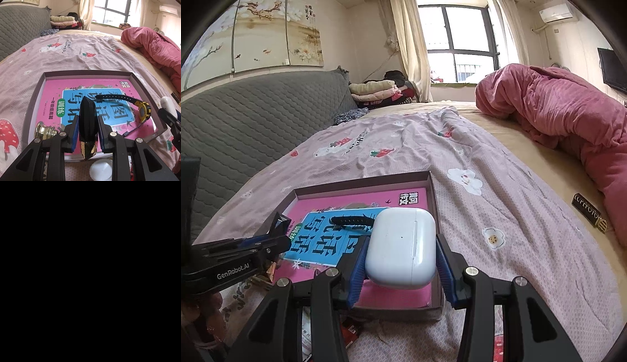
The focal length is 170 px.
Question: Using depth, how far is the white earbud case at pixel (401,247) from the spot at (357,136)? No need to be exact. Tell me briefly.
Answer: About 678 mm.

Question: Which lies at the greater depth: the spot at (284,240) or the white earbud case at pixel (401,247)? Tell me briefly.
Answer: The spot at (284,240), I'd say.

Question: How much is the distance from the spot at (290,131) to the spot at (352,201)? No need to be exact. Tell me briefly.
Answer: Best guess: 886 mm.

Question: What's the depth of the spot at (497,205) in this frame? No need to be exact. Tell me briefly.
Answer: I'd say 244 mm.

Question: What distance is the spot at (357,136) from the camera at? No need to be exact. Tell me briefly.
Answer: Depth: 683 mm.

Question: Which would the camera see as farther away: the spot at (497,109) or the spot at (352,201)? Tell me briefly.
Answer: The spot at (497,109) is the more distant one.

